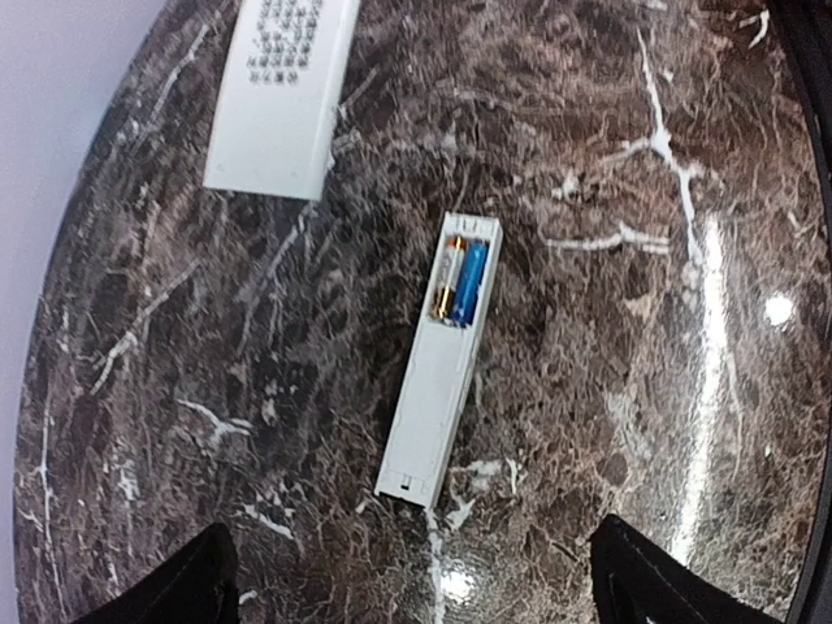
Q: Teleop check — nudging the hand 8 cm forward, would it still be short of the blue battery at <472, 272>? Yes or no?
A: yes
Q: Should the end effector go left or right so it's aligned with the blue battery at <472, 272>?
A: right
